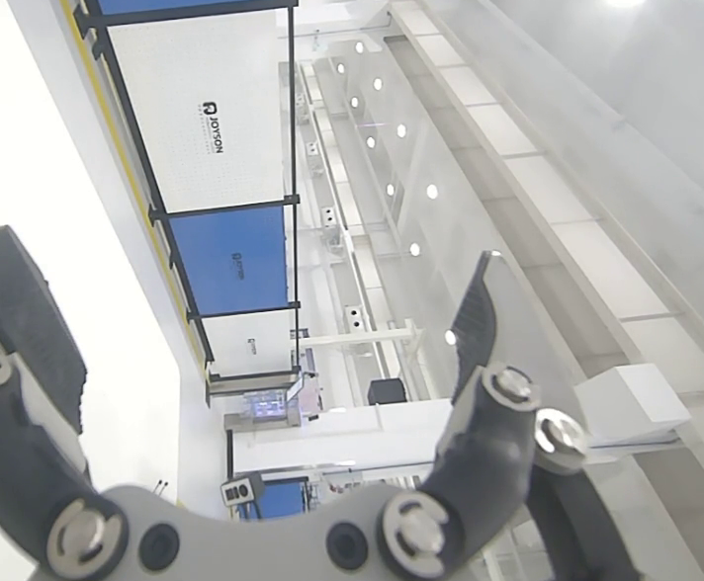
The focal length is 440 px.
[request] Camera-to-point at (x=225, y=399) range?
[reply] Roughly 408 cm from the viewpoint.
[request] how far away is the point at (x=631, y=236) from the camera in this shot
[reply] The camera is 409 cm from the point at (x=631, y=236).
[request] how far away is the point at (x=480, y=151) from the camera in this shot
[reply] 498 cm.
